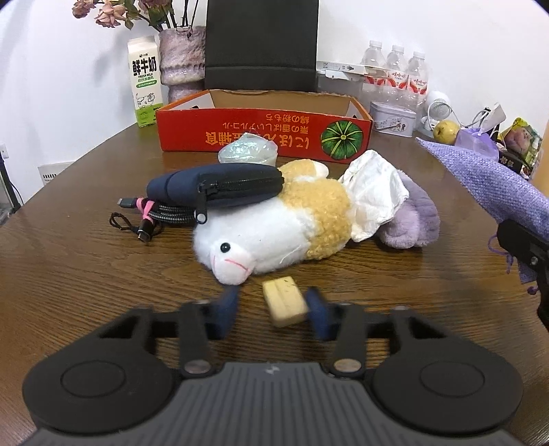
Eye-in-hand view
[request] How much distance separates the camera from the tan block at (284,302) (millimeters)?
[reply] 153
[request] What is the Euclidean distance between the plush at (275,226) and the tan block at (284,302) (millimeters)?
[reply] 47
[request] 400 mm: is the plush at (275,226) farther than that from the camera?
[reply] No.
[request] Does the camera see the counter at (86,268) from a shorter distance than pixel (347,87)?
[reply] Yes.
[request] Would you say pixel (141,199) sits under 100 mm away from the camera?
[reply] No.
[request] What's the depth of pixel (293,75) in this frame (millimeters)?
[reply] 490
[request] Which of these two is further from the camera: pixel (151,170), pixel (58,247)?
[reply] pixel (151,170)
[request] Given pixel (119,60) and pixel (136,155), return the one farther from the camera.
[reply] pixel (119,60)
